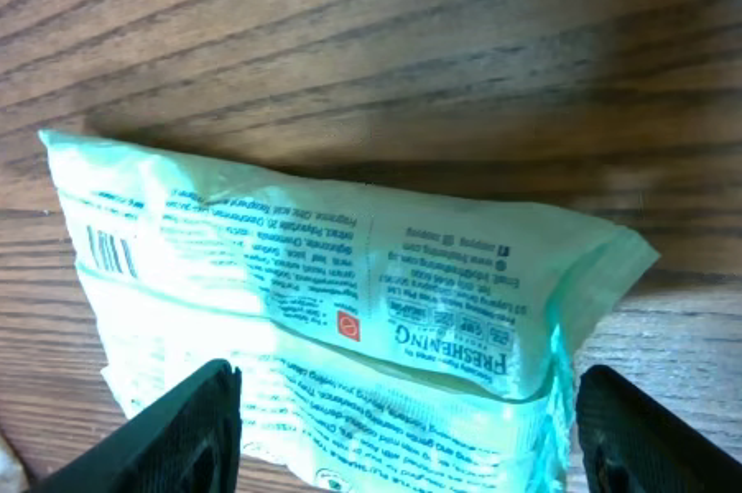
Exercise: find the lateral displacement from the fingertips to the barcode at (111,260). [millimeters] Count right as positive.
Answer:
-71
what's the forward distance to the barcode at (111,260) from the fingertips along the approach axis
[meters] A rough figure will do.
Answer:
0.03
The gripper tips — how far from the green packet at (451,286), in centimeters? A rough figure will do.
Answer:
2
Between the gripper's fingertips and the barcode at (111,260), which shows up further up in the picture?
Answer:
the barcode at (111,260)
